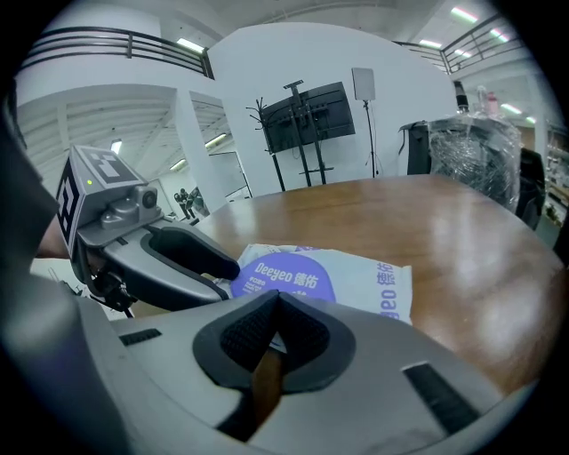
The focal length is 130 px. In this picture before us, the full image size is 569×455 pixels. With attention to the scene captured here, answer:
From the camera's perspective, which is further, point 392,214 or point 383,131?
point 383,131

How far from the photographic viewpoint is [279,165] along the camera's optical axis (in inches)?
82.27

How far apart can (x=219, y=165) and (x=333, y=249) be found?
290.4 cm

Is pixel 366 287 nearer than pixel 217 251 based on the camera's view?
Yes

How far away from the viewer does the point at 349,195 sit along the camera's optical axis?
35.4 cm

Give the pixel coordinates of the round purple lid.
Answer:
(286,276)

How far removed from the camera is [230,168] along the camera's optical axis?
9.067 ft

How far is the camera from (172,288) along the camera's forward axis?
75mm

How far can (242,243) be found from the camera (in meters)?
0.29

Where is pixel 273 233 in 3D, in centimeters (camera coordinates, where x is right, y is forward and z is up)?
(-1.5, 29.2, -1.6)

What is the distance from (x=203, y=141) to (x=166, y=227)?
6.752ft

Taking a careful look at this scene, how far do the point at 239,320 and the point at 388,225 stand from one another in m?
0.26

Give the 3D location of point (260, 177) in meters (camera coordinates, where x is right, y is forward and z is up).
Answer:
(-0.375, 2.384, 0.897)

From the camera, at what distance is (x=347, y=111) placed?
120.5 cm

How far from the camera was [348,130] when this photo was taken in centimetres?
131.9

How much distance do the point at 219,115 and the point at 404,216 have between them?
13.957 ft

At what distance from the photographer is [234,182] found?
2.85 m
